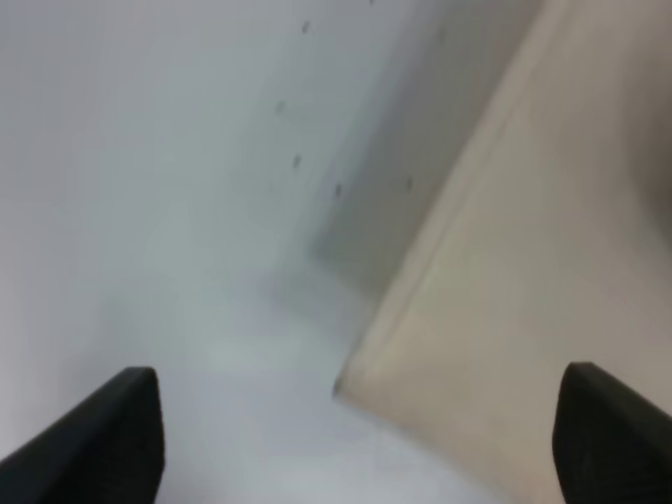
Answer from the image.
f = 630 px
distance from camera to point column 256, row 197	0.31 m
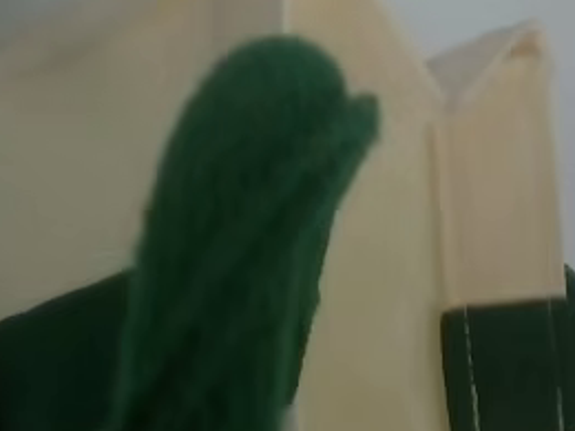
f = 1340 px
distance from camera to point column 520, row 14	0.54 m
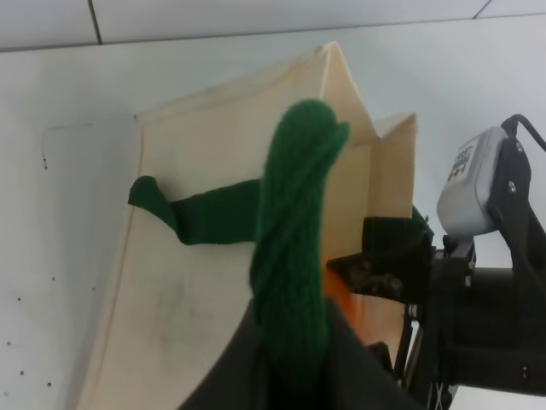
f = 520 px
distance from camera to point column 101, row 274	0.44 m
